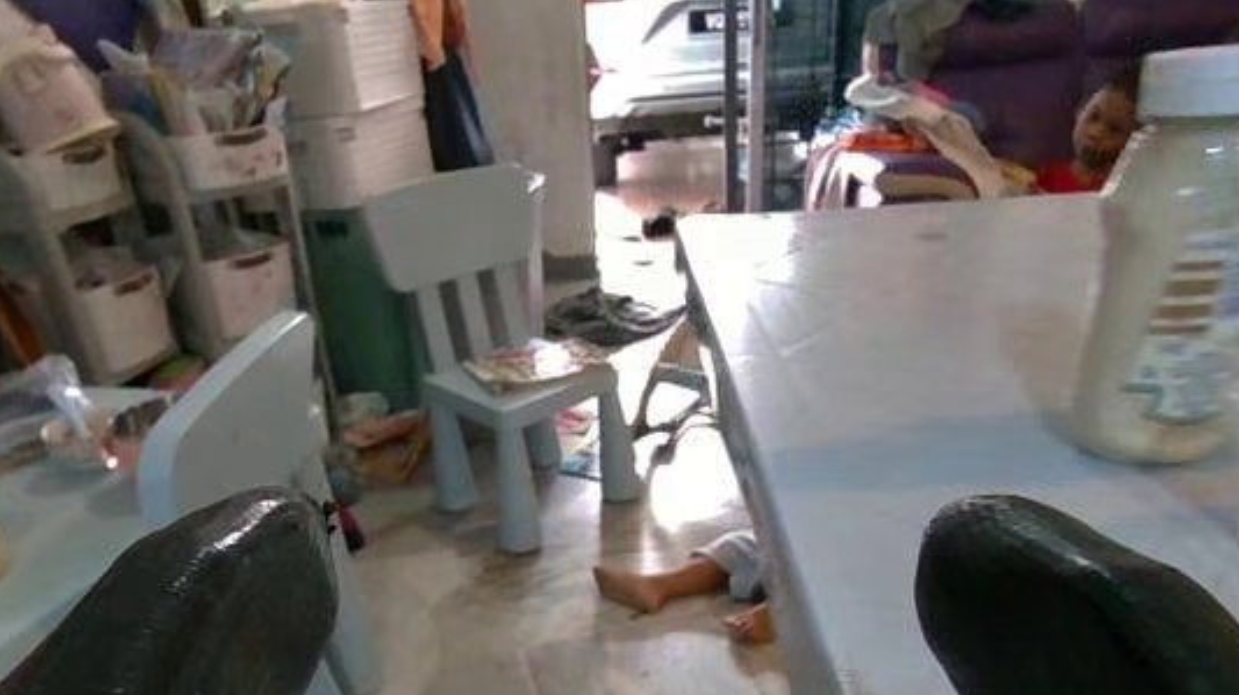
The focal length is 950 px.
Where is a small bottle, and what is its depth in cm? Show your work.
Location: (1184, 203)
Endpoints: (1143, 460), (1213, 48)
Size in pixels = sqrt((1213 - 1143)^2 + (460 - 48)^2) = 418 px
Real size: about 13.9 cm
Depth = focal length * real size / size in pixels = 950 * 13.9 / 418 = 31.6 cm
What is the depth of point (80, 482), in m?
1.043
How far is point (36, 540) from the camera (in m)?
0.935
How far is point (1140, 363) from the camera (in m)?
0.334
